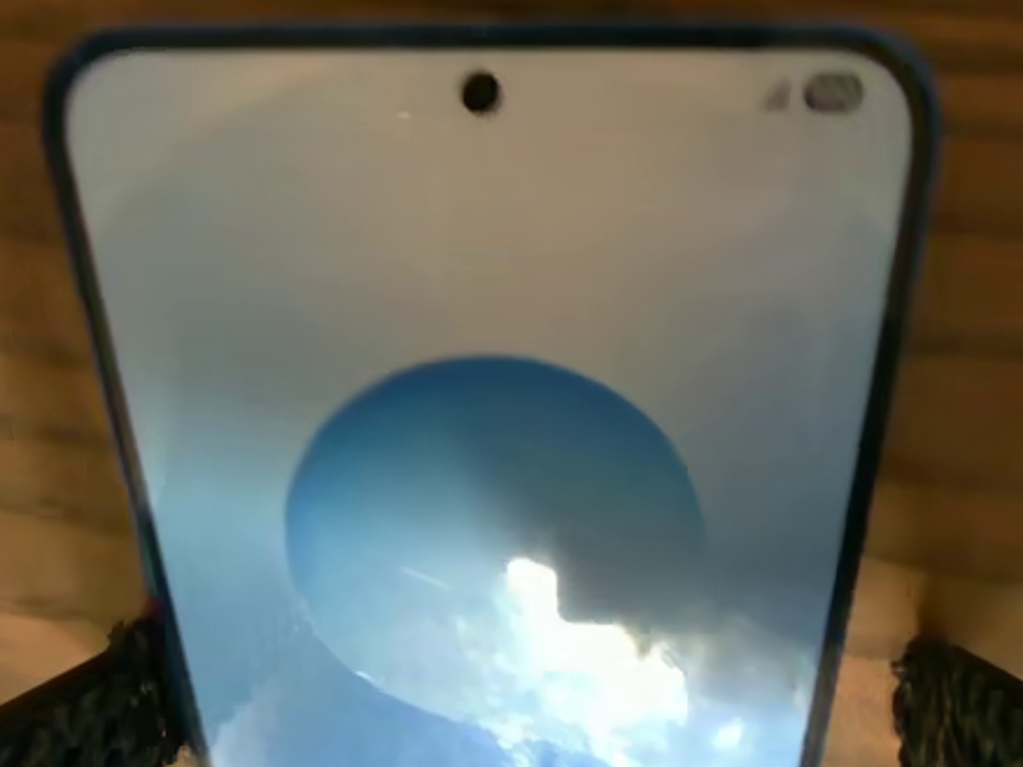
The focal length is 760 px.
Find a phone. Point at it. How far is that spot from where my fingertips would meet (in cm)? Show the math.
Where the fingertips would meet: at (535, 688), depth ≈ 9.5 cm
Phone: at (495, 264), depth ≈ 6.8 cm
Forward = object depth − fingertip depth = 6.8 − 9.5 = -2.7 cm
Right of the fingertips ≈ -0.3 cm
Down from the fingertips ≈ -4.8 cm
Total distance = √(forward² + right² + down²) = √((-2.7)² + (-0.3)² + (-4.8)²) = 5.5 cm
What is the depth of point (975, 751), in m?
0.083
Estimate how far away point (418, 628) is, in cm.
8.2
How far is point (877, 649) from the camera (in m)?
0.092
